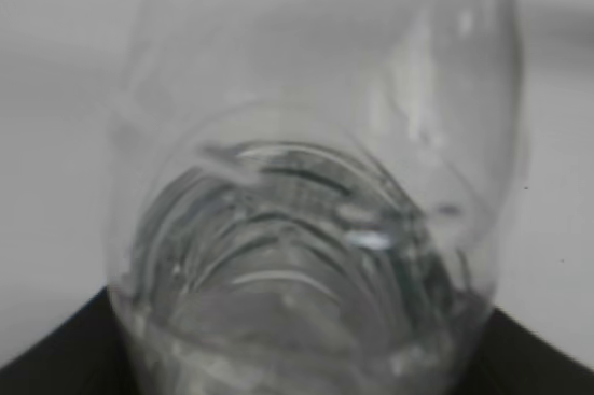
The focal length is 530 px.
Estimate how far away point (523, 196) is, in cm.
24.4
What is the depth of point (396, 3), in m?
0.382
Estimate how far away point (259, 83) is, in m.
0.293
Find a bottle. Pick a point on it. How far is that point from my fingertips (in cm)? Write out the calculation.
Where the fingertips would meet: at (282, 276), depth ~ 12.0 cm
Bottle: at (326, 147), depth ~ 25.8 cm
Forward = object depth - fingertip depth = 25.8 - 12.0 = 13.8 cm
Right of the fingertips ~ 2.4 cm
Down from the fingertips ~ -2.2 cm
Straight-line distance = sqrt(forward**2 + right**2 + down**2) = sqrt(13.8**2 + 2.4**2 + (-2.2)**2) = 14.2 cm
